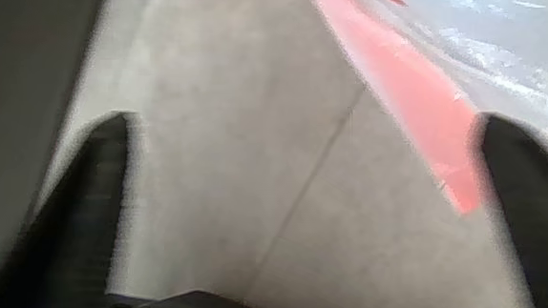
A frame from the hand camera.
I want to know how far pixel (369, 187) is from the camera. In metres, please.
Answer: 0.565m.
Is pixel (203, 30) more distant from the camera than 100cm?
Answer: no
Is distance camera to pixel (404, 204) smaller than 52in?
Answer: yes
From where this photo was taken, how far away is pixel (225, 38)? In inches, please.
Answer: 25.9in from the camera.
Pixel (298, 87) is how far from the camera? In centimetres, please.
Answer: The camera is 60.4cm from pixel (298, 87).
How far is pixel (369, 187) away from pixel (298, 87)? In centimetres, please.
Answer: Around 12.2cm, point to point.
